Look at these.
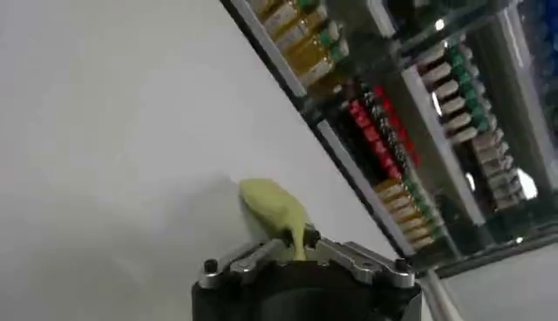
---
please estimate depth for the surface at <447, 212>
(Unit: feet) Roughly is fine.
5 ft
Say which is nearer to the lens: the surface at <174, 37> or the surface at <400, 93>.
the surface at <174, 37>
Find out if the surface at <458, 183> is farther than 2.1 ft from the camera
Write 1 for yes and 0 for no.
1
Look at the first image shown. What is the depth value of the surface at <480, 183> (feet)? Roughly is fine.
4 ft
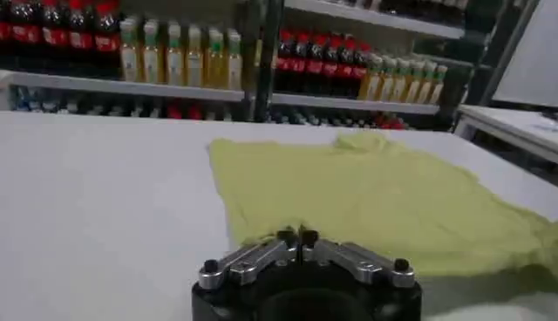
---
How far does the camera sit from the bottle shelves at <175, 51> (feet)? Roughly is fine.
3 ft
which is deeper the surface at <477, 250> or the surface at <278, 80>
the surface at <278, 80>
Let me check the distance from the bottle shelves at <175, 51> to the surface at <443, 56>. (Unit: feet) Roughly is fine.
4 ft
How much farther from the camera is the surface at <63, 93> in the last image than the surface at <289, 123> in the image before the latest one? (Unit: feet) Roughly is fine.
2 ft
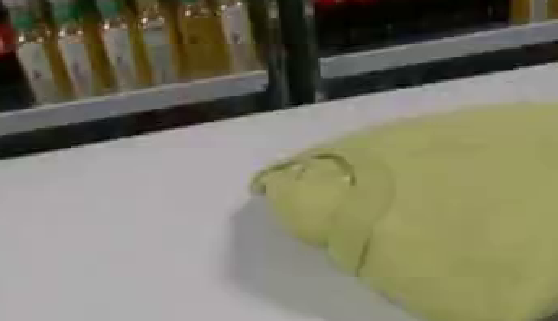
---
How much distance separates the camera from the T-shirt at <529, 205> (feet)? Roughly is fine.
1 ft
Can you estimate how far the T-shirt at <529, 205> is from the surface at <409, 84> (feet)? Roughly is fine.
3 ft
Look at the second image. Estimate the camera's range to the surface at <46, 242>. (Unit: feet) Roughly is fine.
1 ft
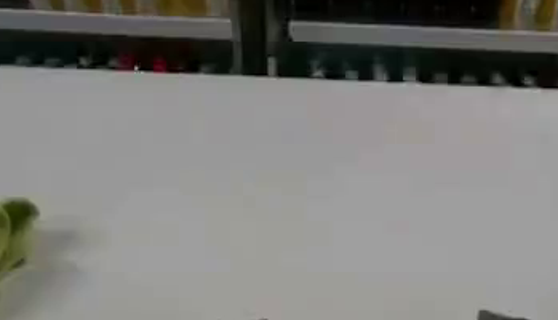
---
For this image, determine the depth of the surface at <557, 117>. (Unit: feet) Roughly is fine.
2 ft
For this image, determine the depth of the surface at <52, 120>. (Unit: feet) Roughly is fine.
2 ft
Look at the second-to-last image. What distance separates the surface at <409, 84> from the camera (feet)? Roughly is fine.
4 ft
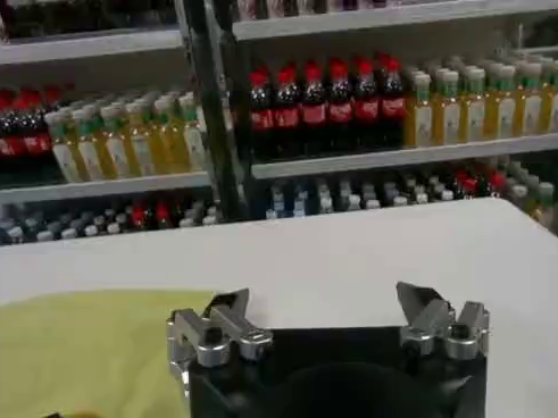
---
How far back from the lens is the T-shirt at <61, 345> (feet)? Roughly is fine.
1 ft
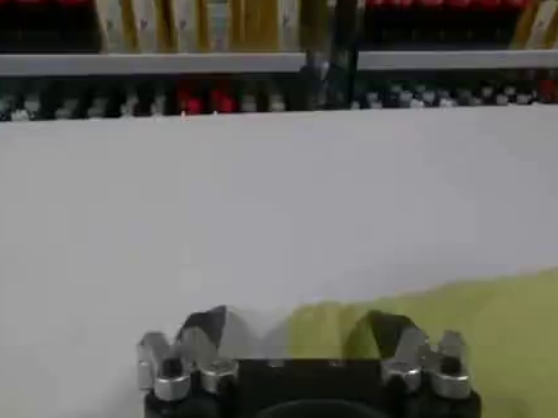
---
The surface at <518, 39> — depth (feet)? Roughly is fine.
3 ft
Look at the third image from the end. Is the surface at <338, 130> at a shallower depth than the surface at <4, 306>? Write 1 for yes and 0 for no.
0
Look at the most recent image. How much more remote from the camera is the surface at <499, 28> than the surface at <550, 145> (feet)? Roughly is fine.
2 ft
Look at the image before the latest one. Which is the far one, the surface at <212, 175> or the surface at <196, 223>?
the surface at <196, 223>
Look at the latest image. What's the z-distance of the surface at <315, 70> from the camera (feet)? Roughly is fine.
3 ft
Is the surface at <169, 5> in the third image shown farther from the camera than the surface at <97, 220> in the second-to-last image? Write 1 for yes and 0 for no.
0
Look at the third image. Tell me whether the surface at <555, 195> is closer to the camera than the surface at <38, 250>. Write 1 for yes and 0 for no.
1
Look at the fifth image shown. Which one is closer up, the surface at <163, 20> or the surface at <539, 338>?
the surface at <539, 338>
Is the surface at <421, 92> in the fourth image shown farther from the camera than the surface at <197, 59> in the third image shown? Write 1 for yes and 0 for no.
0
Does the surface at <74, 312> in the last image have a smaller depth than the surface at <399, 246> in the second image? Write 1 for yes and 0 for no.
1
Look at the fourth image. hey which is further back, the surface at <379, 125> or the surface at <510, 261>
the surface at <379, 125>
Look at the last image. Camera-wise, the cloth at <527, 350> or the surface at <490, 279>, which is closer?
the cloth at <527, 350>
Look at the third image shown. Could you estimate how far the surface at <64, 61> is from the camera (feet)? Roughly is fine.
3 ft
